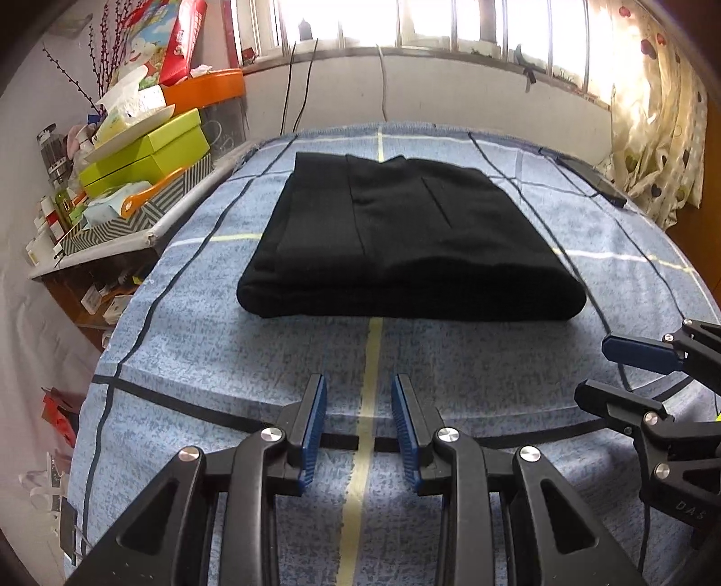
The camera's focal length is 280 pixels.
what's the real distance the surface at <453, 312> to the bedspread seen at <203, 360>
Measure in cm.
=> 14cm
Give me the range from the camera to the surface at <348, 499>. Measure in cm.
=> 9cm
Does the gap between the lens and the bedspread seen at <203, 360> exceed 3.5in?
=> yes
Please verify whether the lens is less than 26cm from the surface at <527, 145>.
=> no
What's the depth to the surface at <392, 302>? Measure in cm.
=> 15cm
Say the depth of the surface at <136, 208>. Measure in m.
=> 0.27m
